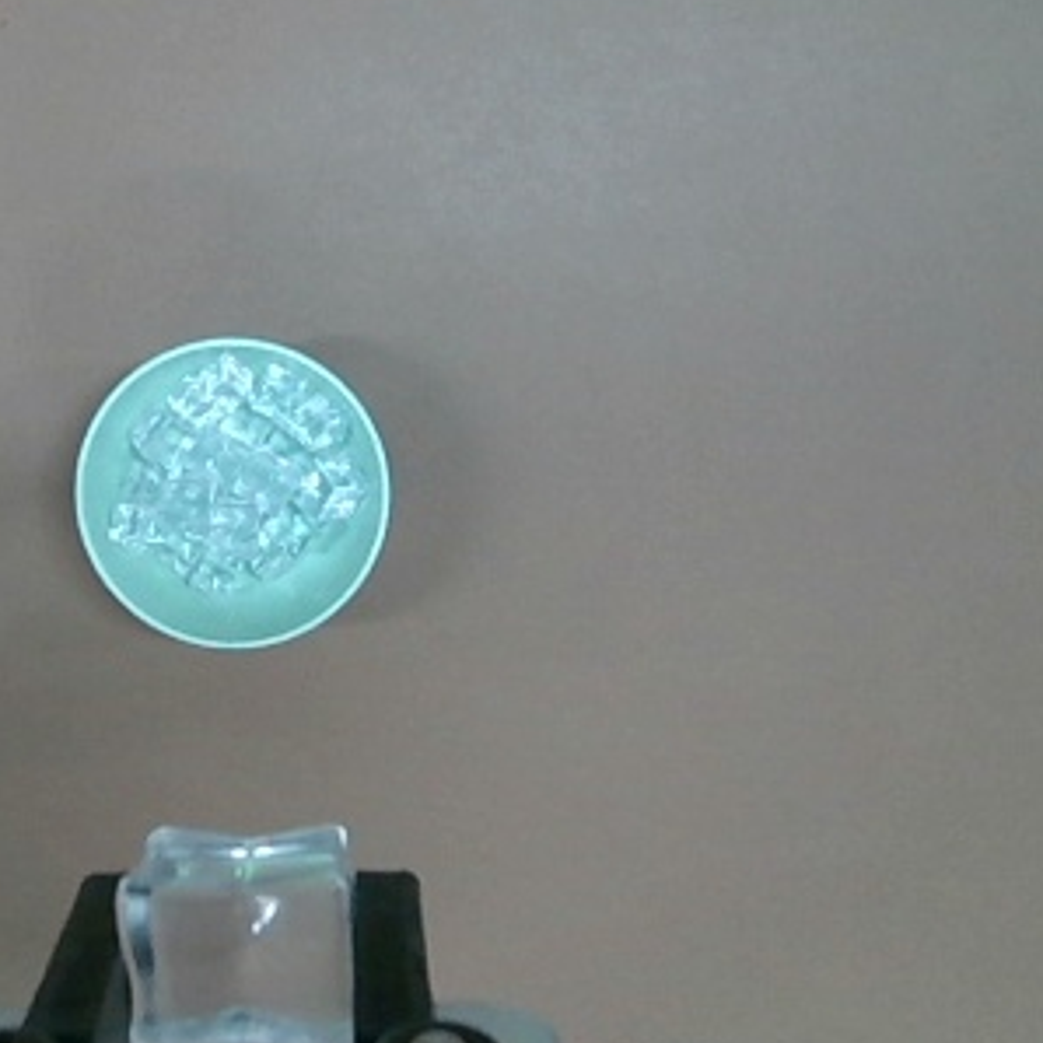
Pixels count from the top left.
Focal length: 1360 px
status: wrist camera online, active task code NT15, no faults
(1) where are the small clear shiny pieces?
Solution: in the round bowl
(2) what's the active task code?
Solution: NT15
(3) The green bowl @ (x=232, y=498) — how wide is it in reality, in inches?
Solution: 5.3 inches.
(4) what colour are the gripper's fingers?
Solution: the gripper's fingers are black.
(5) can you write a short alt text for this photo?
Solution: a gripper holds a clear block near a round bowl of small clear pieces on a plain surface.
